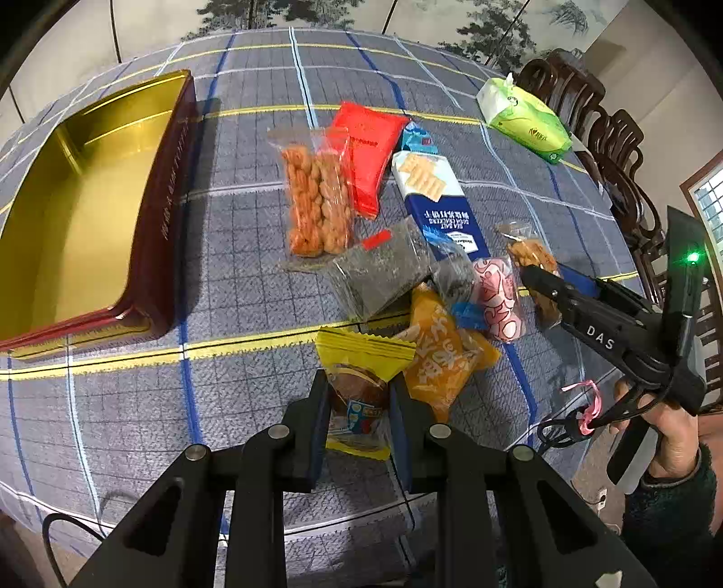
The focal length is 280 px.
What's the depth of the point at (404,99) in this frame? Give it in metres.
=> 0.258 m
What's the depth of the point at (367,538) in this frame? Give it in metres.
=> 0.116 m
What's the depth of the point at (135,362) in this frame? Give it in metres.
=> 0.121 m
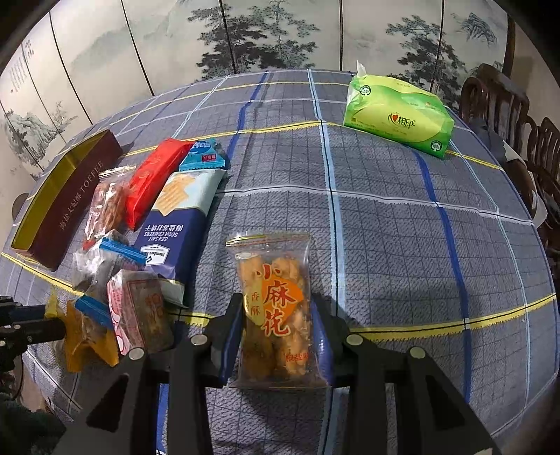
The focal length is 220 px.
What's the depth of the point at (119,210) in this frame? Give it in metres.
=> 0.171 m
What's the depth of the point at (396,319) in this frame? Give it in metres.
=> 0.114 m
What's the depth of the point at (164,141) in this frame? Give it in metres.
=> 0.209 m
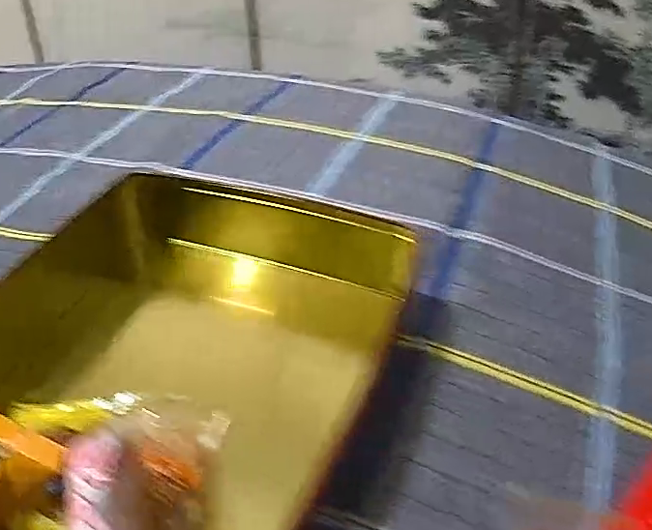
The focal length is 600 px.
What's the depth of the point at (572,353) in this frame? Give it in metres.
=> 0.302 m
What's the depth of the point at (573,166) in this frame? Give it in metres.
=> 0.485 m
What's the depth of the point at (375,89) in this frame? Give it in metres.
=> 0.588 m
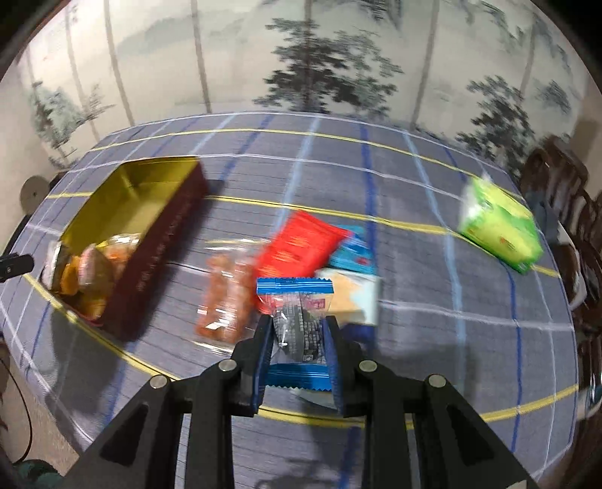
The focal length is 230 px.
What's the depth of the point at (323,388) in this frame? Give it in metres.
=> 0.105 m
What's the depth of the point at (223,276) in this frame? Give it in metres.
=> 0.184 m
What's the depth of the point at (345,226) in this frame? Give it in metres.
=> 0.252 m
